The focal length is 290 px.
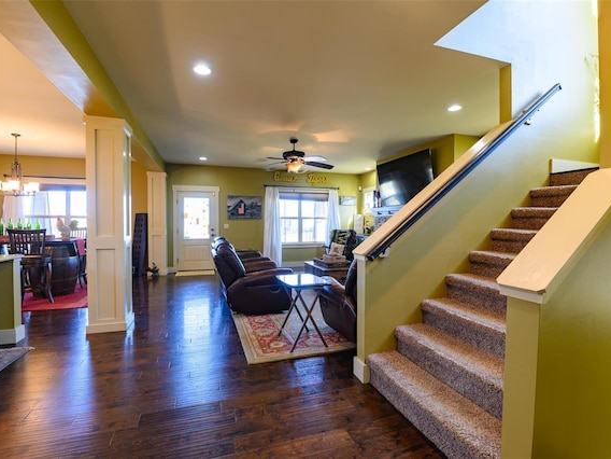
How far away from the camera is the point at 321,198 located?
8.31 m

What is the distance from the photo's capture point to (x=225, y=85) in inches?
120

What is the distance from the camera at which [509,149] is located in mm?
2702

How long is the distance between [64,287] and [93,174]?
2730 mm

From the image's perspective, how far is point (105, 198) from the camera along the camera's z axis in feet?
10.4

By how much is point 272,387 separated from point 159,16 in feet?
9.10

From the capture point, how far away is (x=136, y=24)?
2105 mm

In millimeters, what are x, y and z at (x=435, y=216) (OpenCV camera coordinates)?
(1052, -109, 2355)

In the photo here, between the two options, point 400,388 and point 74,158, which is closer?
point 400,388

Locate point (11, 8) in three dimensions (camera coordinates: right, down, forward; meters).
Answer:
(-1.55, -1.17, 1.53)

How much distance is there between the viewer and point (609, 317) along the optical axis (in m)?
1.26

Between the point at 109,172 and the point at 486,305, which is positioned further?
the point at 109,172

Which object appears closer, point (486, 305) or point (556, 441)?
point (556, 441)

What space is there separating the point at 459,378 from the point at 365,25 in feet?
8.13

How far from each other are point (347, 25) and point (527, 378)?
94.1 inches

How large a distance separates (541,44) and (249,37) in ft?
9.70

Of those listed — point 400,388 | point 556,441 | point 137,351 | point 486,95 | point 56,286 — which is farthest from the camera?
point 56,286

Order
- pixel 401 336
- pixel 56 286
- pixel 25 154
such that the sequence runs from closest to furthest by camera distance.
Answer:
pixel 401 336, pixel 56 286, pixel 25 154

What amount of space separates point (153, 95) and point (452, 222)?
3402 mm

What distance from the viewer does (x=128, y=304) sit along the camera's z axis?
346 centimetres

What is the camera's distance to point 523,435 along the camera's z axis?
112 centimetres

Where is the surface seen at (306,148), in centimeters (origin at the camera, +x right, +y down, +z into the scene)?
(1, -163, 582)

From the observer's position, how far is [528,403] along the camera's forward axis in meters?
1.10
